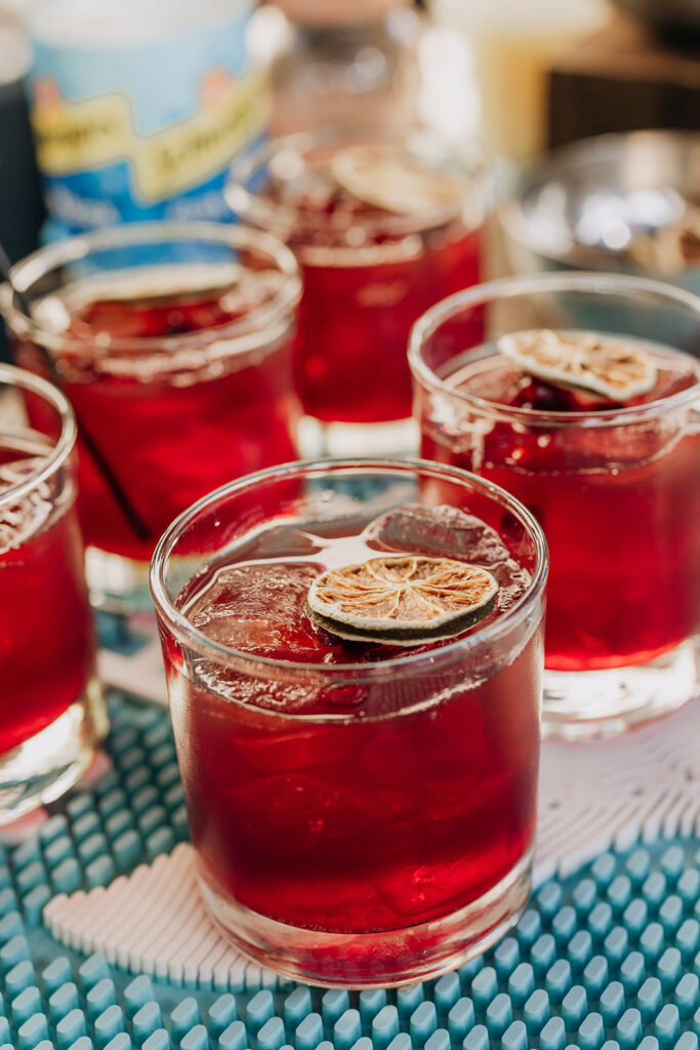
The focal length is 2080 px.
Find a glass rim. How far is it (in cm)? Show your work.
Location: (344, 671)
Opposite edges: (152, 582), (545, 558)
Size in the image = √((545 - 152)² + (582 - 558)²) = 394 px
Real size ≈ 8.4 cm
Distance from the camera = focal length · real size / size in the image = 2080 · 8.4 / 394 = 44.3 cm
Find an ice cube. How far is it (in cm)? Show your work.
Location: (437, 533)
Opposite edges: (369, 524), (507, 549)
Size in the image = √((507 - 369)² + (549 - 524)²) = 140 px
Real size ≈ 3.2 cm
Distance from the camera = focal length · real size / size in the image = 2080 · 3.2 / 140 = 47.5 cm
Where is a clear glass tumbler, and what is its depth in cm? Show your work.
Location: (353, 729)
Opposite edges: (323, 460), (382, 980)
Size in the image = √((382 - 323)² + (980 - 460)²) = 523 px
Real size ≈ 11.3 cm
Distance from the camera = focal length · real size / size in the image = 2080 · 11.3 / 523 = 44.9 cm
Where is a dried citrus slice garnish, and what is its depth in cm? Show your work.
Location: (401, 599)
Opposite edges: (309, 605), (495, 593)
Size in the image = √((495 - 309)² + (605 - 593)²) = 186 px
Real size ≈ 4.0 cm
Distance from the camera = focal length · real size / size in the image = 2080 · 4.0 / 186 = 44.7 cm
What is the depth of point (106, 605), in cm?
59.5
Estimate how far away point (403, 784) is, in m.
0.435
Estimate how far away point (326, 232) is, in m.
0.635
